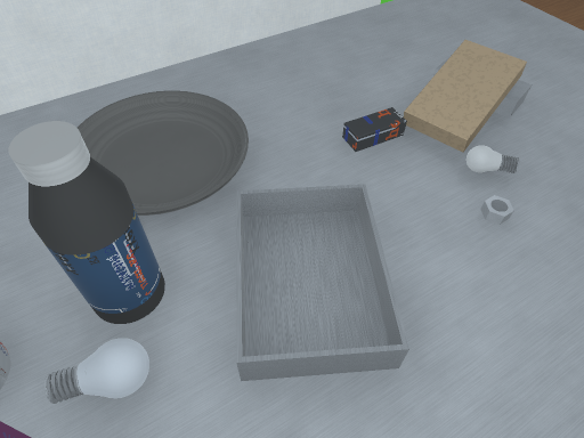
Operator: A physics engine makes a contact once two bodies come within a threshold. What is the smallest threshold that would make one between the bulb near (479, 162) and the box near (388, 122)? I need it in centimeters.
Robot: about 6.0 cm
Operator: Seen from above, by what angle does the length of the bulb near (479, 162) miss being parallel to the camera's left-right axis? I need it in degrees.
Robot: about 16 degrees
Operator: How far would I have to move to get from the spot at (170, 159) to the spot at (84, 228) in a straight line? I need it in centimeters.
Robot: about 17.6 cm
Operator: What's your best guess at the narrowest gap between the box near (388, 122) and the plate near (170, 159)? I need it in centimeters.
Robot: about 8.7 cm
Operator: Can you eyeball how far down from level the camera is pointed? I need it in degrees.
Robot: about 51 degrees
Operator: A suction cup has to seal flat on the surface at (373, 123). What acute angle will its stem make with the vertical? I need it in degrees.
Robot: about 1 degree
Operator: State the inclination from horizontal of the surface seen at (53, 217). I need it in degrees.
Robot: about 67 degrees
